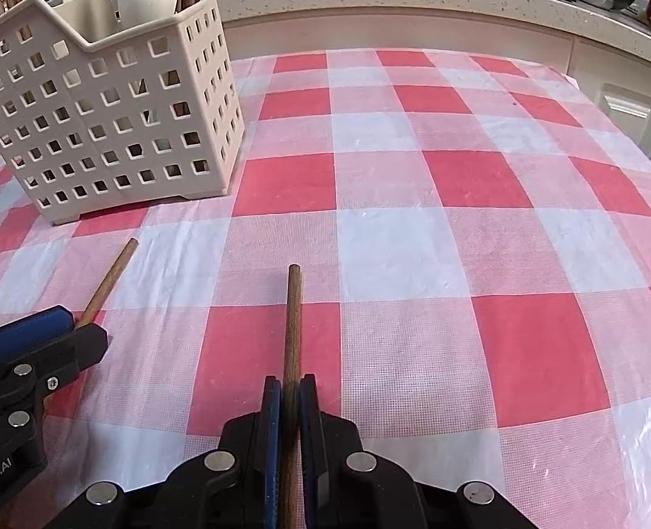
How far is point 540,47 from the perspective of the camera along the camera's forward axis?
0.369 meters

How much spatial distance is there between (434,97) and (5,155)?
32.2 centimetres

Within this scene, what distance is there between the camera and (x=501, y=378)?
127mm

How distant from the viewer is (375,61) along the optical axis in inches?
14.03

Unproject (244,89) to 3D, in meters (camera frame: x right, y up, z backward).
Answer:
(-0.074, 0.170, -0.327)

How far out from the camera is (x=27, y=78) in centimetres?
13.2

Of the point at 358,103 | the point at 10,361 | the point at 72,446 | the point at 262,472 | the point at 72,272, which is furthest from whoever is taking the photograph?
the point at 358,103

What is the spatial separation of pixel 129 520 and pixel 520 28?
53.9 cm

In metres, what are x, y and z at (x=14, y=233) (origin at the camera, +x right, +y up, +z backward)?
(-0.241, 0.031, -0.219)

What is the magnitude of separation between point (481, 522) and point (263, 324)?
11.3cm

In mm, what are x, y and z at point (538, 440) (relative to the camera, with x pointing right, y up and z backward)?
(79, -61, -109)

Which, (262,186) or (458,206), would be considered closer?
(458,206)

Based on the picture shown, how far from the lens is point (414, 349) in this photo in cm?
13.9

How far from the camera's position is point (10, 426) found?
2.70 inches

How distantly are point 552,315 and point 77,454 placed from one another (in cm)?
21.0

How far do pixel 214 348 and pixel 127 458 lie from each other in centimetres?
5.7

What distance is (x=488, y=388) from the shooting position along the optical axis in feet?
0.411

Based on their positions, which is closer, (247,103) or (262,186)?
(262,186)

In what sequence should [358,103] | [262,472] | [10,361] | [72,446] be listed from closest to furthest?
[262,472]
[10,361]
[72,446]
[358,103]

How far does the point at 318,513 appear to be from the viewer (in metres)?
0.064

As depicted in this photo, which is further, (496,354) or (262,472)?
(496,354)

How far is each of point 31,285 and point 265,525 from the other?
0.686 ft

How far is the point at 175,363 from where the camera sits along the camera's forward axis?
0.459ft
